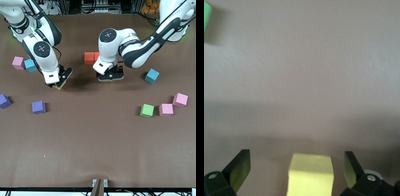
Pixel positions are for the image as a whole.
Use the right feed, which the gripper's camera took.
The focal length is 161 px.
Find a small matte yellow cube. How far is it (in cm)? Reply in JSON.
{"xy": [310, 174], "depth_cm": 20.9}
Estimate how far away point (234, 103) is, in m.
0.269
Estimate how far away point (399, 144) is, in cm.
26.0
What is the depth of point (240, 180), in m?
0.128
